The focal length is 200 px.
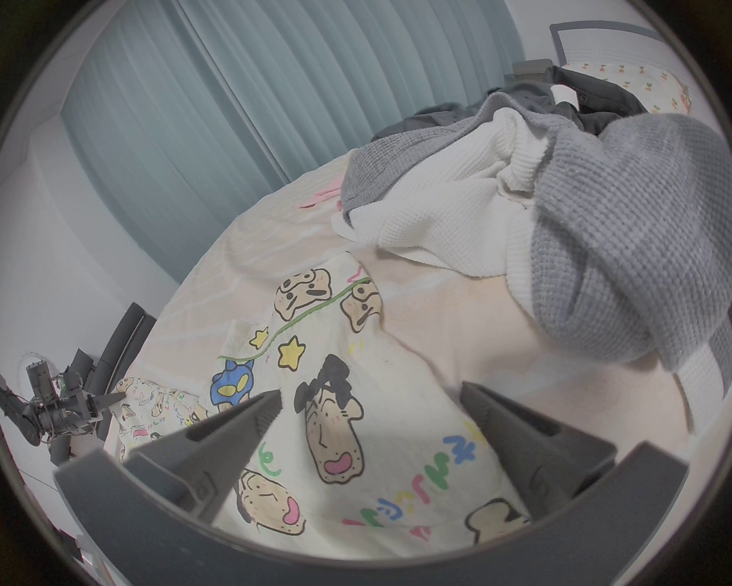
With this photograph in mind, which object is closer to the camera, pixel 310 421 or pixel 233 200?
pixel 310 421

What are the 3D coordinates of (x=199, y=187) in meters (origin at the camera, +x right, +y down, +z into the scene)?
(-1.161, -0.738, 1.018)

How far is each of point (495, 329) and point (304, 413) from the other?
10.2 centimetres

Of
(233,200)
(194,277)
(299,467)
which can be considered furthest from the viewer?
(233,200)

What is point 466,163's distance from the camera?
0.327ft

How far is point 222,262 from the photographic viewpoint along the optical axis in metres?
0.41

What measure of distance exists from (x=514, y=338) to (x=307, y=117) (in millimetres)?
1276

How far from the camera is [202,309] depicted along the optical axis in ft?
0.94

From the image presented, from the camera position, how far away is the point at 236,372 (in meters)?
0.14

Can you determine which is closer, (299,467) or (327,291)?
(299,467)

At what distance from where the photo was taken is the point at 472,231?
0.10 metres

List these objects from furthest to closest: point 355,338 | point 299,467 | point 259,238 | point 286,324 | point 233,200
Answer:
point 233,200, point 259,238, point 286,324, point 355,338, point 299,467

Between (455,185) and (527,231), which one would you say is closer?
(527,231)

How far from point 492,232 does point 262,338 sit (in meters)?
0.19

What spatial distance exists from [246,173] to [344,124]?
0.67m

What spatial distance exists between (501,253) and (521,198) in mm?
45

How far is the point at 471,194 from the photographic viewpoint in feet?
0.33

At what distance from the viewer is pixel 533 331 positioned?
7.7cm

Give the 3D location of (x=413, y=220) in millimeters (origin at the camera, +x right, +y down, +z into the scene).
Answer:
(30, -45, 118)

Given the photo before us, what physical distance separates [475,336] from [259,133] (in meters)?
1.37

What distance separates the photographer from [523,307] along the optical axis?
3.21 inches

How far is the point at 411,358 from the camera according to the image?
0.09 metres

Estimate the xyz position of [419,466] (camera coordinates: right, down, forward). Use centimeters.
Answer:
(2.0, 6.2, 5.6)
